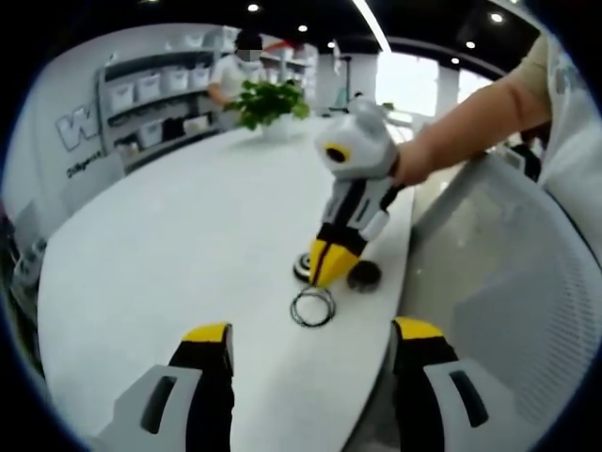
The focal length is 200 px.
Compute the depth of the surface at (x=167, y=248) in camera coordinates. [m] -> Approximately 0.289 m.
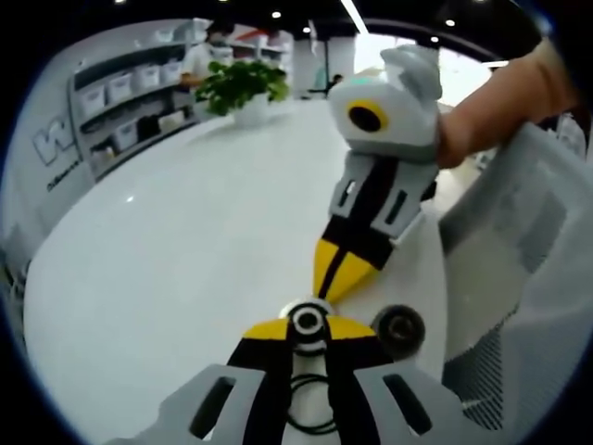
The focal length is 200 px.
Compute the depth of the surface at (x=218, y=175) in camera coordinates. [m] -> Approximately 0.350 m.
